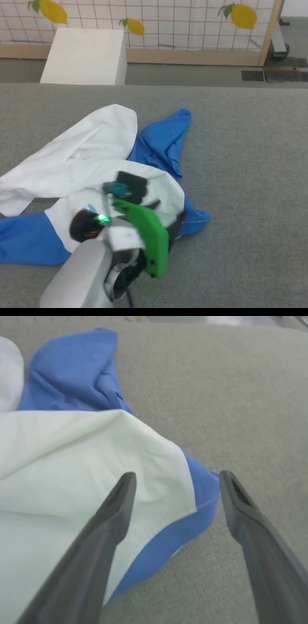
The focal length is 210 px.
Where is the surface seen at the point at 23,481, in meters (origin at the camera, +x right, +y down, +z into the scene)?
(-0.088, 0.007, 0.150)

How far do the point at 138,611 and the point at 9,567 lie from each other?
0.092 metres

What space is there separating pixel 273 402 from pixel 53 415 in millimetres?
294

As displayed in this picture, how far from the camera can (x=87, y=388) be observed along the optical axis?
0.197 metres

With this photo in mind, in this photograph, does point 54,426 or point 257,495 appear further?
point 257,495

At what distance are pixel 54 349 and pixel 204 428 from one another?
17.4 centimetres

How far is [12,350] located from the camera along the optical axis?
22.6cm

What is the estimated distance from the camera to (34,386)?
20.8cm

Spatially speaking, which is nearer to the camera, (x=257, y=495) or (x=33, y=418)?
(x=33, y=418)

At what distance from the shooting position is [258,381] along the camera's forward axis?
318 mm

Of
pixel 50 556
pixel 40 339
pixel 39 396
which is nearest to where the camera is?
pixel 50 556

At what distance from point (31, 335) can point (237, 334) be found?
36.1cm

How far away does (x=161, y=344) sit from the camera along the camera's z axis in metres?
0.308

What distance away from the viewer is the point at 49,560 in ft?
0.502

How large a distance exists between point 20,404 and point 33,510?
0.347 ft

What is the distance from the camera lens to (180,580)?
168mm

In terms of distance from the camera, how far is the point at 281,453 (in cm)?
25.5

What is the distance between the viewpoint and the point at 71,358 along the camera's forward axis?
21.0 cm

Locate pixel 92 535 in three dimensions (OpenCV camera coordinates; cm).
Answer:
(-2.1, 2.2, 7.5)

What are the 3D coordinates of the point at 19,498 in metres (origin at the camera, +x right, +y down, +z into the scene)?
(-0.091, 0.019, 0.149)

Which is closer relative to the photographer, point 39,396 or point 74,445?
point 74,445

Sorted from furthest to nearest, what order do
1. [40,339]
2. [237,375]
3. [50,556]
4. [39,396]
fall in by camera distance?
[237,375], [40,339], [39,396], [50,556]

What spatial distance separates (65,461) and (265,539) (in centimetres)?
13.7
